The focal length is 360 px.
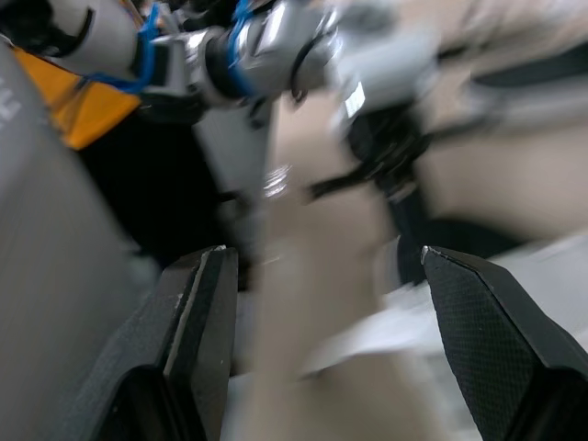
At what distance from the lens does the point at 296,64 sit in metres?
0.293

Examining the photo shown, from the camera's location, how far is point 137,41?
11.89 inches

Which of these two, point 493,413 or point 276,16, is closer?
point 493,413

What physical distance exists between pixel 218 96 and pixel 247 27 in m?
0.073

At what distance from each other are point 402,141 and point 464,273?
153 mm

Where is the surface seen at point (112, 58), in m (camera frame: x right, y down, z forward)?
(-0.149, -0.134, 0.291)

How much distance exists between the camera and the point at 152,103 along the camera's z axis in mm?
340

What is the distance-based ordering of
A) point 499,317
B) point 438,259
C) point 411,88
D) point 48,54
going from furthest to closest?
point 48,54 → point 411,88 → point 438,259 → point 499,317

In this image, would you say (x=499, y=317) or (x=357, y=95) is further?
(x=357, y=95)

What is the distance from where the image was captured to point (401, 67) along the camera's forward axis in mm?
196

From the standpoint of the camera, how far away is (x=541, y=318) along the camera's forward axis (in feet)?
0.209

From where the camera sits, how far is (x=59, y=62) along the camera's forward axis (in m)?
0.276

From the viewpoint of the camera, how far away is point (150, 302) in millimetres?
65

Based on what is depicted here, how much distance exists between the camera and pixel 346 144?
23.2cm

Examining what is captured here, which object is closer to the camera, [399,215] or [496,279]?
[496,279]

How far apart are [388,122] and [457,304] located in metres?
0.153

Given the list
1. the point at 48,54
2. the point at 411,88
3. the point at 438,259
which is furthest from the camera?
the point at 48,54

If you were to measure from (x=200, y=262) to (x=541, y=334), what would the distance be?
6.5 cm

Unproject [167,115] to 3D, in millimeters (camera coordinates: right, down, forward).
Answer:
(-127, -107, 358)

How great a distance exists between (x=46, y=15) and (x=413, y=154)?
263 mm

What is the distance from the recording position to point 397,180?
8.87 inches

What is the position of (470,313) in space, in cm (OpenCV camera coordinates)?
(3.8, 1.9, 7.6)
